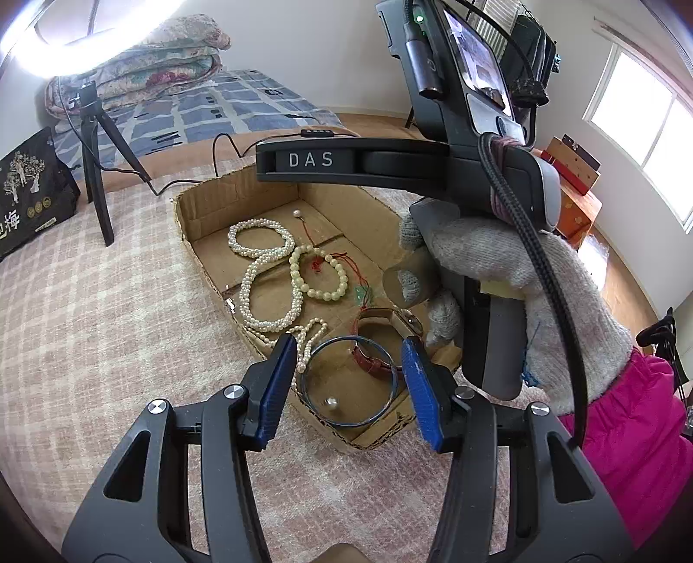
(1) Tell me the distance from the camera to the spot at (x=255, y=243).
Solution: About 10.4 inches
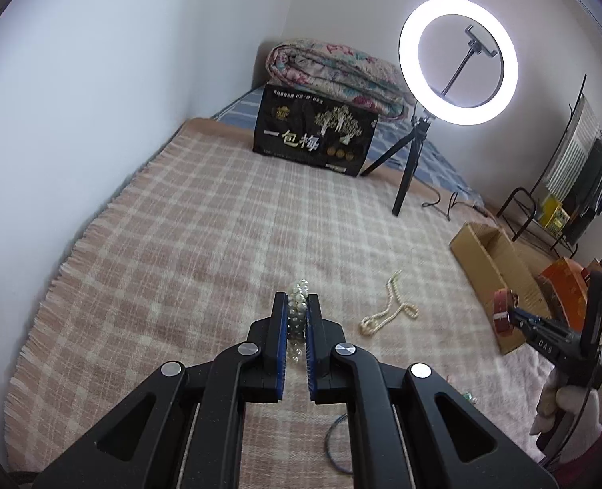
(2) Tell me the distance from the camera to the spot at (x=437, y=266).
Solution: About 15.0 inches
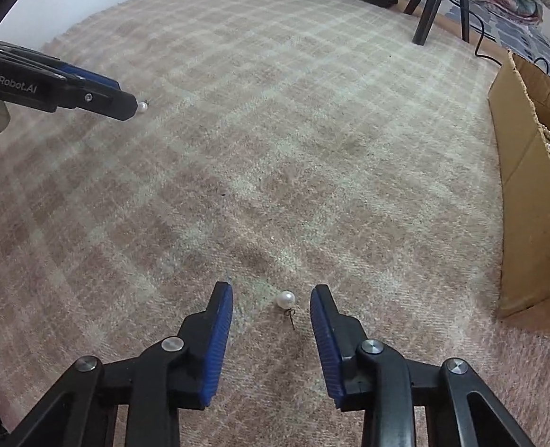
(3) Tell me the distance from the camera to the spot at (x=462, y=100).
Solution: About 8.8 inches
